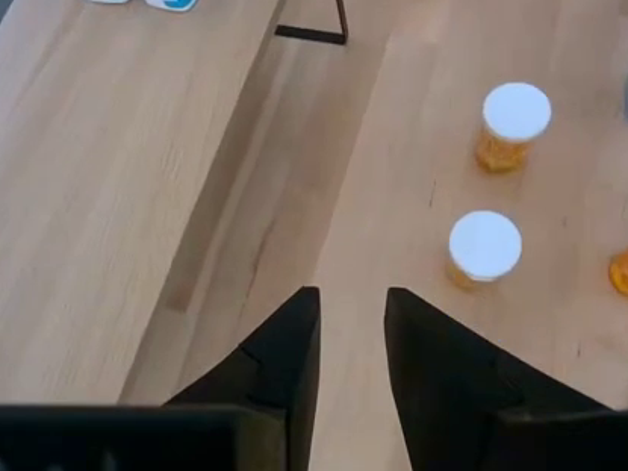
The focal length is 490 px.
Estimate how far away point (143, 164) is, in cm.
28.2
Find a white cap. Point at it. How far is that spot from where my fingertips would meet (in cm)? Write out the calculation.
Where the fingertips would meet: at (353, 315), depth: about 11.0 cm
White cap: at (483, 238), depth: about 31.9 cm
Ahead = object depth - fingertip depth = 31.9 - 11.0 = 20.9 cm
Right of the fingertips: about 10.4 cm
Down from the fingertips: about -1.3 cm
Total distance = sqrt(ahead^2 + right^2 + down^2) = sqrt(20.9^2 + 10.4^2 + (-1.3)^2) = 23.4 cm
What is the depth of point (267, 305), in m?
0.398
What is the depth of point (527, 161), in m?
0.397
